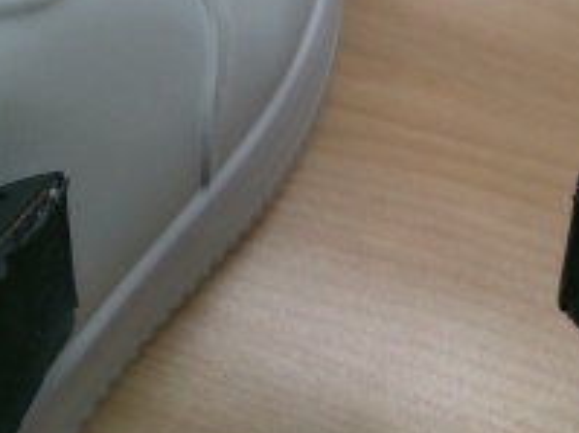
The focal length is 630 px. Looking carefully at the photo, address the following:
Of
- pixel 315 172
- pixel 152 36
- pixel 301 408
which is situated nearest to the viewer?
pixel 152 36

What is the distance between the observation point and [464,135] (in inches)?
7.66

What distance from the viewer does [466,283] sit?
0.173m

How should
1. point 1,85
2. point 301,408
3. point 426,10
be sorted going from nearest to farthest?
point 1,85 < point 301,408 < point 426,10

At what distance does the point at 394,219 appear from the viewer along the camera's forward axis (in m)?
0.179

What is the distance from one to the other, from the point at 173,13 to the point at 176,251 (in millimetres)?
53

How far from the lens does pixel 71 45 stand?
0.374ft

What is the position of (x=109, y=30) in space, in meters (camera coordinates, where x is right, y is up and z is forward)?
(-0.035, 0.036, 0.120)

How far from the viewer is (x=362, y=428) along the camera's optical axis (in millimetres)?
153

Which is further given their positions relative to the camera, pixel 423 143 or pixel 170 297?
pixel 423 143

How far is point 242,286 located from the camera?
166mm

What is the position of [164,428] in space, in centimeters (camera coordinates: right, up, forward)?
(-2.9, -4.9, 14.8)

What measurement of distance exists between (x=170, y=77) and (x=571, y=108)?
13.5 centimetres

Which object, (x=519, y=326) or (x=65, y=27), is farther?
(x=519, y=326)

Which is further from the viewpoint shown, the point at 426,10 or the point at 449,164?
the point at 426,10

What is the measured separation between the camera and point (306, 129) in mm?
182

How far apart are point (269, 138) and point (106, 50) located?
0.173 feet

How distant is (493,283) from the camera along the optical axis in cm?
17.4

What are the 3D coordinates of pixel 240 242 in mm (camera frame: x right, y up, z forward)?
(-14, -7, 172)

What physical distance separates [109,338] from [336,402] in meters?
0.058

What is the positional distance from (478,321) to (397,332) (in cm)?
2.2

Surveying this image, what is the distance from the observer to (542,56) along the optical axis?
213mm

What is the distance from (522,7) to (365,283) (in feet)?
0.403
